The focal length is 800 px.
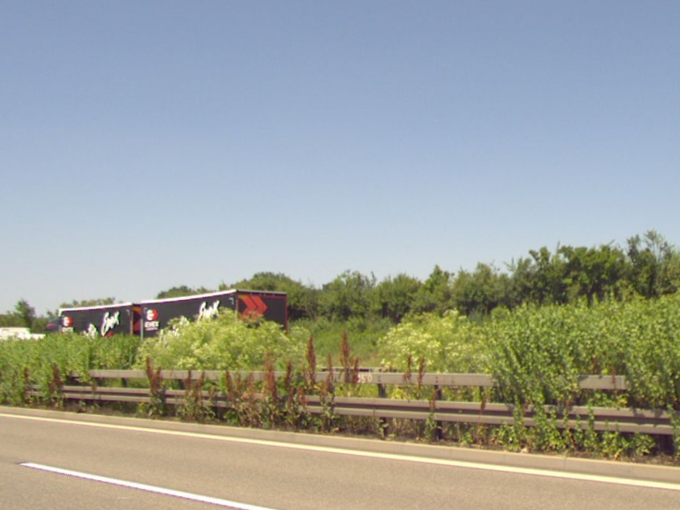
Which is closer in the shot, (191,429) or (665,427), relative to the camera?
(665,427)

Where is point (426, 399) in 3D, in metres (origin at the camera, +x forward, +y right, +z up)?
(13.33, 1.46, -2.36)

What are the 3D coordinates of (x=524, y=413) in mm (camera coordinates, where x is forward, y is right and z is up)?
(10721, 2537, -2109)

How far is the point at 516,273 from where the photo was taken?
43.9 meters

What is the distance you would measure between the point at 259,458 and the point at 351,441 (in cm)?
167

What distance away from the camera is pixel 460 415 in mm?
12050

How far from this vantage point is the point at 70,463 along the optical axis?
12.2 metres

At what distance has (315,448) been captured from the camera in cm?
1341

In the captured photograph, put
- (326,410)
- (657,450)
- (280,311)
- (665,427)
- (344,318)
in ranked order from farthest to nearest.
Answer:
(344,318) > (280,311) > (326,410) > (657,450) > (665,427)

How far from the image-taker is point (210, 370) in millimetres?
19262

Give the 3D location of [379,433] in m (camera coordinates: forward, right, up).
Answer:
(13.17, 0.66, -2.88)

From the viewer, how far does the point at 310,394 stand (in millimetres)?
14981

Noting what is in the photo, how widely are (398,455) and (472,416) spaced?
131 cm

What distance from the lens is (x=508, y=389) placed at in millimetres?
11490

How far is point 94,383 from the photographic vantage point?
22122 mm

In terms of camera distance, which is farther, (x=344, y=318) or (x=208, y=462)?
(x=344, y=318)

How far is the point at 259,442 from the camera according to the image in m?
14.6

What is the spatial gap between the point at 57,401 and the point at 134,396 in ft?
12.0

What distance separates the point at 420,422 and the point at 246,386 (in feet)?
13.1

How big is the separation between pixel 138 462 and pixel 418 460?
4.11m

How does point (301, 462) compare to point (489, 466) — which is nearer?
point (489, 466)

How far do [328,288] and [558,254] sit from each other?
59.7 ft

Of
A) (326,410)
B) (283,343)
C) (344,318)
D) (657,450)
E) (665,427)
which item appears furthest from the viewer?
(344,318)
